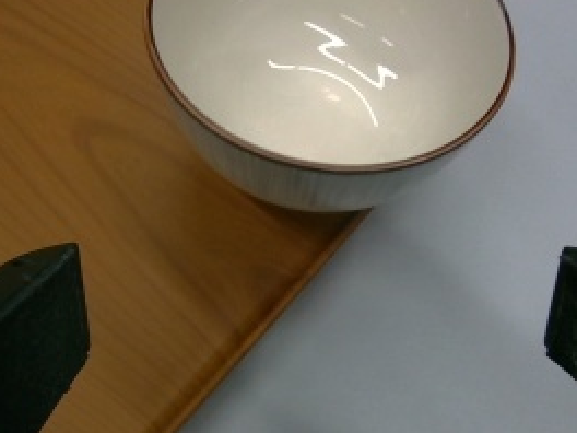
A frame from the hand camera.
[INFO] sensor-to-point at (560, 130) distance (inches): 8.8
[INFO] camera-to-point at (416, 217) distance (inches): 7.8
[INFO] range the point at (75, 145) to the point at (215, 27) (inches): 2.9
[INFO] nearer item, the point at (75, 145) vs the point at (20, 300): point at (20, 300)
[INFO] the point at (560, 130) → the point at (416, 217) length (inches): 3.4
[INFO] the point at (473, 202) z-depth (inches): 8.0
